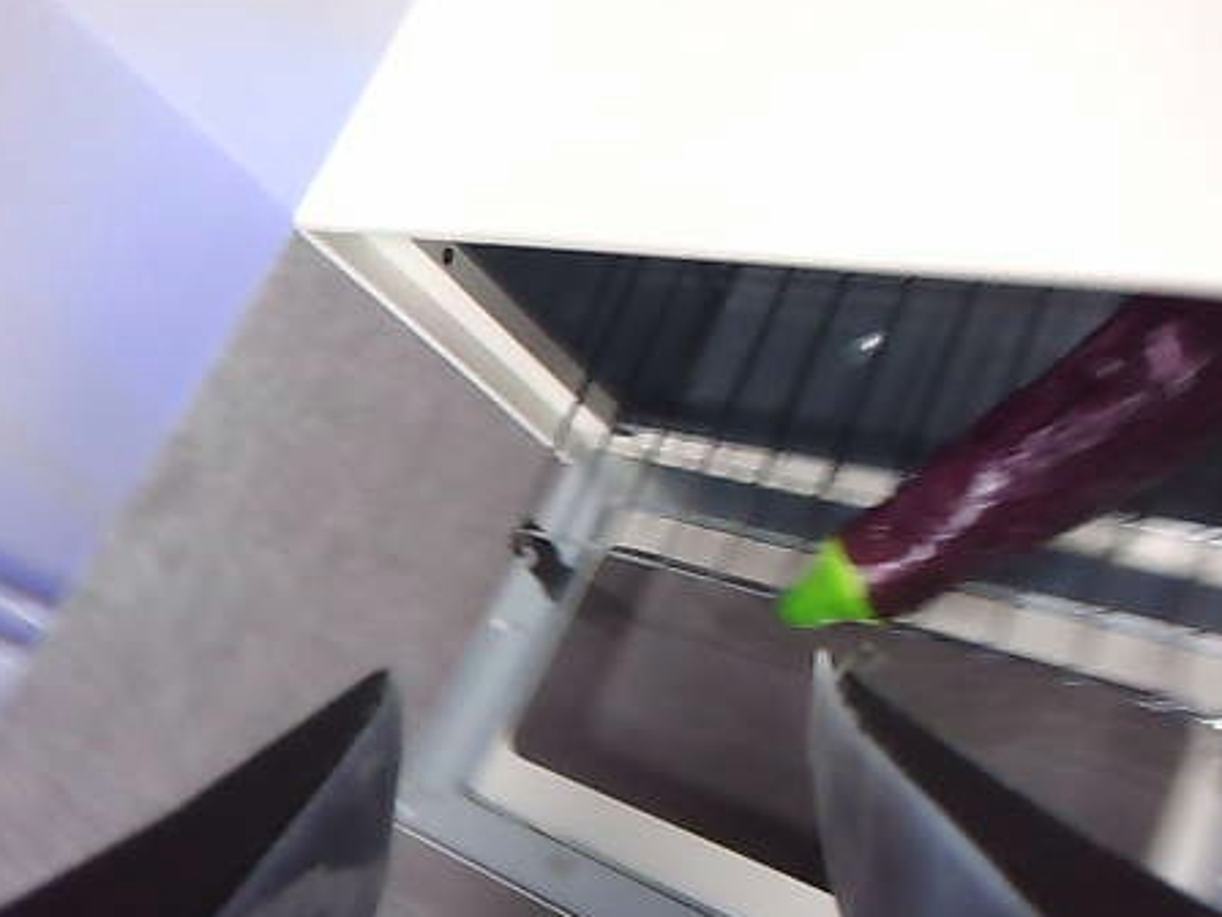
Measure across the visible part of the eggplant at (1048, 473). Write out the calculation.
Physical span ≈ 3.8 cm
Opposite edges: (1003, 401), (1079, 521)
Apparent span = sqrt((1079 - 1003)^2 + (521 - 401)^2) = 142 px
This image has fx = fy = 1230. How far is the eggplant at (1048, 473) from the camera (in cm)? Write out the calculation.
Depth = focal length * physical span / apparent span = 1230 * 3.8 / 142 = 32.9 cm
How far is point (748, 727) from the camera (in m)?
0.45
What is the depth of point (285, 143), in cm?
125.2
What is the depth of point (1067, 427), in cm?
31.1
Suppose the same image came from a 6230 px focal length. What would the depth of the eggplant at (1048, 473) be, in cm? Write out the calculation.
Depth = focal length * physical span / apparent span = 6230 * 3.8 / 142 = 166.7 cm
